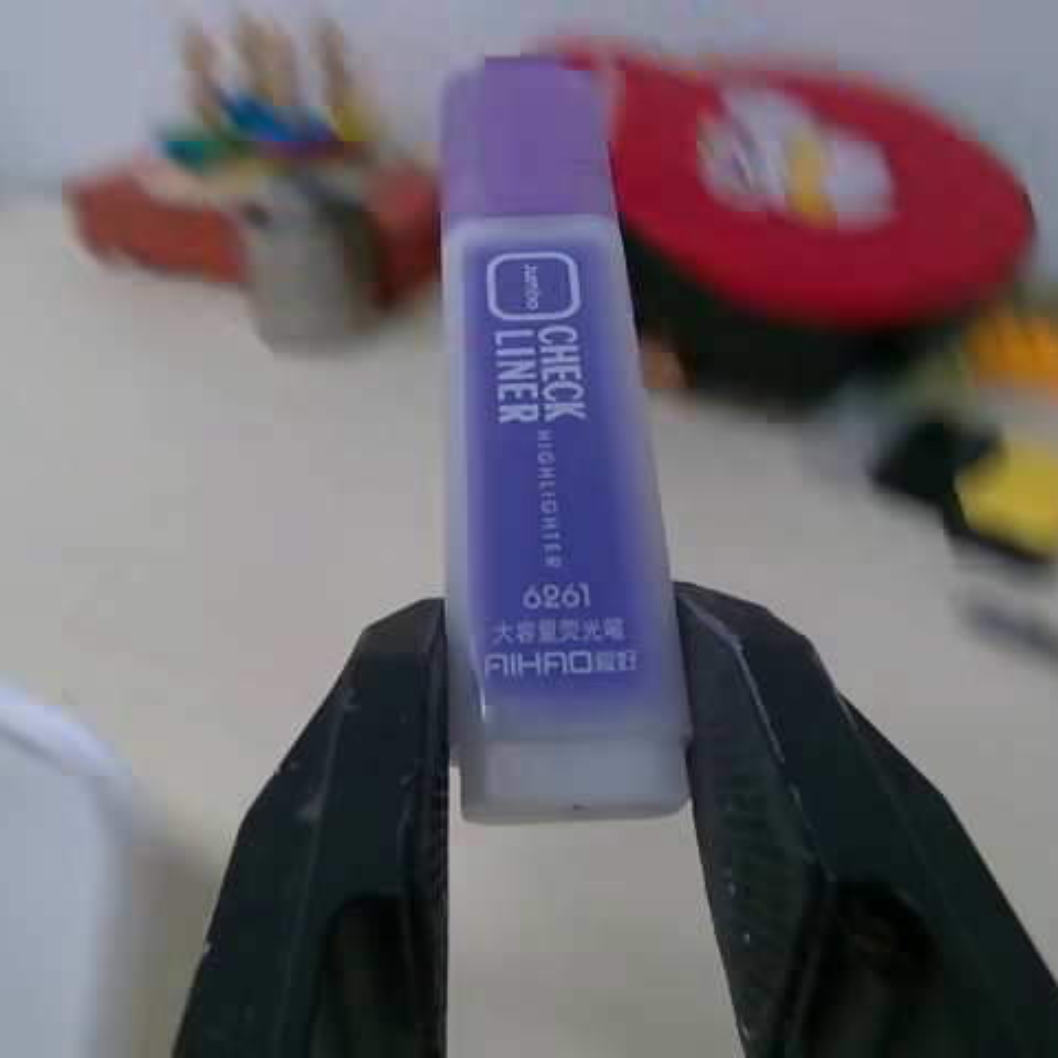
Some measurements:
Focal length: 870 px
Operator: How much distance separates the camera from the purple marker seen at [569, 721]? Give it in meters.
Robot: 0.086
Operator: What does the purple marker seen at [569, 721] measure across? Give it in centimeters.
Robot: 2.4
